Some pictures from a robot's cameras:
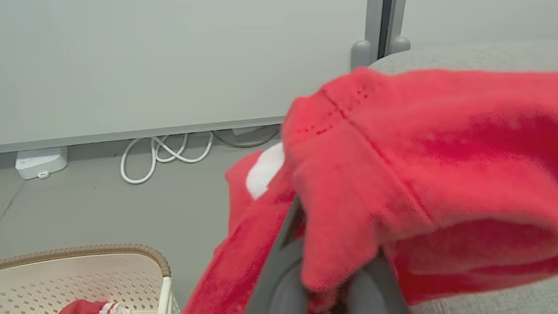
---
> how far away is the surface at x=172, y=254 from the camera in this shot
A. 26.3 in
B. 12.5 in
A. 26.3 in
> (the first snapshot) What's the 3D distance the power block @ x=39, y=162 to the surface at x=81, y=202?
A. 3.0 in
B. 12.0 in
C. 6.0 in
C. 6.0 in
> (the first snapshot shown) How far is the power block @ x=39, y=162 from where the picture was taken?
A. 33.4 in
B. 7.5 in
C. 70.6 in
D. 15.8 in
A. 33.4 in
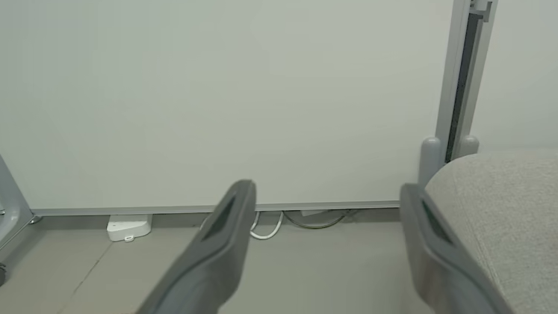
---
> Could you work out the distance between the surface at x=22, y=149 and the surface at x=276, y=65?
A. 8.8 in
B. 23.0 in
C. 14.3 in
B. 23.0 in
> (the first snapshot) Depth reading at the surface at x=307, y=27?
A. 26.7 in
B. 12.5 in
A. 26.7 in
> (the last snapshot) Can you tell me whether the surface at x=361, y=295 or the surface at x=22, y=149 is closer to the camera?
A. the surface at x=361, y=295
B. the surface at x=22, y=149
A. the surface at x=361, y=295
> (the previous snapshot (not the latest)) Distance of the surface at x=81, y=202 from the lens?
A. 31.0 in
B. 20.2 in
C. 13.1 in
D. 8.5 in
A. 31.0 in
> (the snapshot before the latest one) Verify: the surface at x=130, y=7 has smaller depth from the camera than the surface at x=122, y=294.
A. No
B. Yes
A. No
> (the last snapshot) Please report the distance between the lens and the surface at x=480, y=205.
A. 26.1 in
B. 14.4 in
B. 14.4 in
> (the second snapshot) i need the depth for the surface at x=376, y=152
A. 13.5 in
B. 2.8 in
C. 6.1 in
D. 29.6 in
D. 29.6 in
